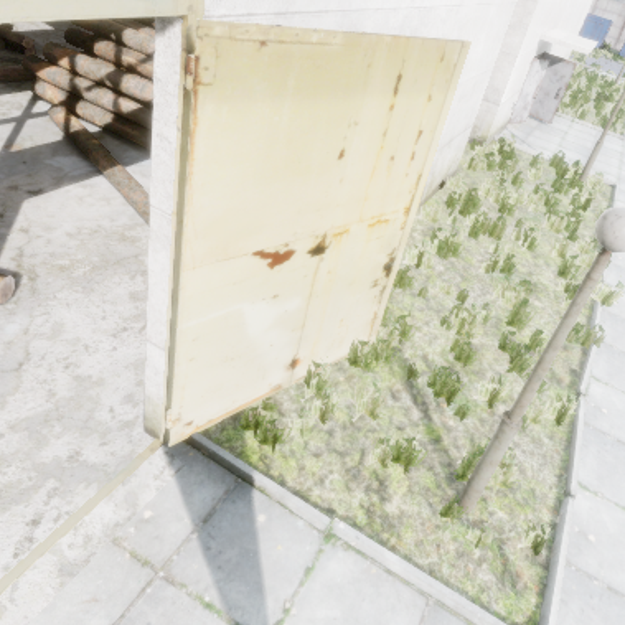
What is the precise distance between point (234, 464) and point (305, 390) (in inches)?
44.0

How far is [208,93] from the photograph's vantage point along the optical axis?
10.7 ft

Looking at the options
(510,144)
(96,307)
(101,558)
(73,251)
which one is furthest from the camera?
(510,144)

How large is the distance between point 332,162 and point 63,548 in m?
3.67

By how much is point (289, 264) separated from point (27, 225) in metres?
4.62

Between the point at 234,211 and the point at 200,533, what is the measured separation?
9.14 ft

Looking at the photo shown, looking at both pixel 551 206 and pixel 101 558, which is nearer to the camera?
pixel 101 558

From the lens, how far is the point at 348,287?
5700mm

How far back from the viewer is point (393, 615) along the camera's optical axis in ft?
15.3

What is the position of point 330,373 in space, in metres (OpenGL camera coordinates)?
(0.26, -0.70, -6.57)

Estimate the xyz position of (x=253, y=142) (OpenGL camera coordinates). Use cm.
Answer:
(-41, 122, -371)

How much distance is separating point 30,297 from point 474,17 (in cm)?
735

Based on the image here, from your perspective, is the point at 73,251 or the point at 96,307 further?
the point at 73,251

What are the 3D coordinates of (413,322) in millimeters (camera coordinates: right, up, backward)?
(1477, -118, -7560)

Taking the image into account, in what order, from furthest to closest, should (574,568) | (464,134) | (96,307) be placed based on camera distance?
(464,134), (96,307), (574,568)

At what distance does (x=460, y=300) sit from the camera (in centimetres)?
813

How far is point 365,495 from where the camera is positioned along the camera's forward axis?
5.43 m

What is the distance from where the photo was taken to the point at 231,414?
5.76 meters

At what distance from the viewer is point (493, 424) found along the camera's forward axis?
20.8 feet

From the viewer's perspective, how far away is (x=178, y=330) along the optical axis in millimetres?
4475

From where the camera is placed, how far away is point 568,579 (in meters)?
5.05

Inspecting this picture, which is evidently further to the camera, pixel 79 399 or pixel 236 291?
pixel 79 399

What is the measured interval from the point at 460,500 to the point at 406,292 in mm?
3439
